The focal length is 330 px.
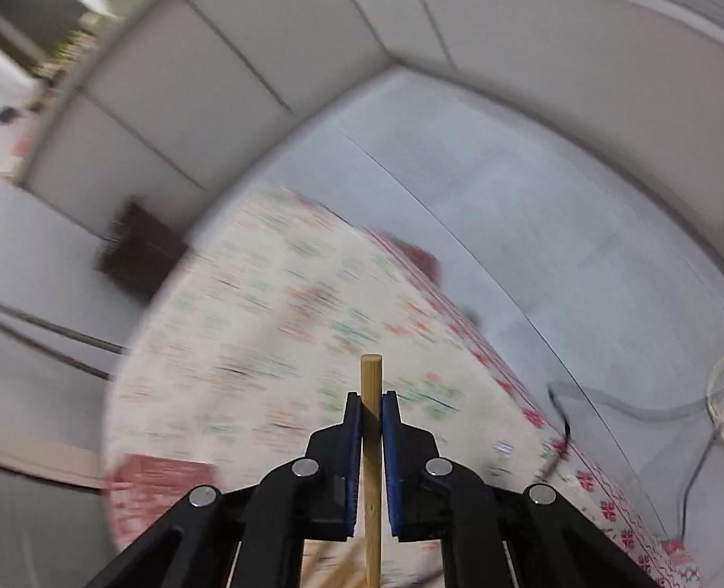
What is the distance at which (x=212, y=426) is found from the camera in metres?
0.30

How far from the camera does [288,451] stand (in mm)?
251

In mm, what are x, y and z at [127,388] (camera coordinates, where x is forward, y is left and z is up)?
(420, 380, -141)

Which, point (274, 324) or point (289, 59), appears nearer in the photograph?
point (274, 324)

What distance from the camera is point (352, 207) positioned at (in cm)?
75.9

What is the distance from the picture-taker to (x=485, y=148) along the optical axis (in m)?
0.65

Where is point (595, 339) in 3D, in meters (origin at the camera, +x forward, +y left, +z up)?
(0.394, -0.340, -0.059)

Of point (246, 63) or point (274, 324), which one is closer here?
point (274, 324)

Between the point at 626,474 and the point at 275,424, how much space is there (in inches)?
18.00

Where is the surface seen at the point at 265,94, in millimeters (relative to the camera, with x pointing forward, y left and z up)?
(920, 319, 662)

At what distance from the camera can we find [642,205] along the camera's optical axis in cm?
42.3

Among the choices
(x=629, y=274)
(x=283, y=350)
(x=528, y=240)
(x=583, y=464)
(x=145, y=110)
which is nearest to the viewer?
(x=583, y=464)

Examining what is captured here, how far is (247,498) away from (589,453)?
46.1cm

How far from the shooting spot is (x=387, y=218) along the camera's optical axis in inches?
27.19

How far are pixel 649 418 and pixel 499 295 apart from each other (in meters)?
0.31

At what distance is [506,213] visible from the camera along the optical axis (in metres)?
0.55

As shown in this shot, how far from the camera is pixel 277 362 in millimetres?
296

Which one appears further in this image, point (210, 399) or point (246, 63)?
point (246, 63)

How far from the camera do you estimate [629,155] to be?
397mm

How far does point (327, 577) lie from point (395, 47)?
1266 mm

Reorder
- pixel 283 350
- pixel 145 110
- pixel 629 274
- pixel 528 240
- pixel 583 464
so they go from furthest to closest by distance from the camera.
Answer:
pixel 145 110
pixel 528 240
pixel 629 274
pixel 283 350
pixel 583 464

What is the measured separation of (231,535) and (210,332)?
32.8 centimetres

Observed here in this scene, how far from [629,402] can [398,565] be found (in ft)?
1.27
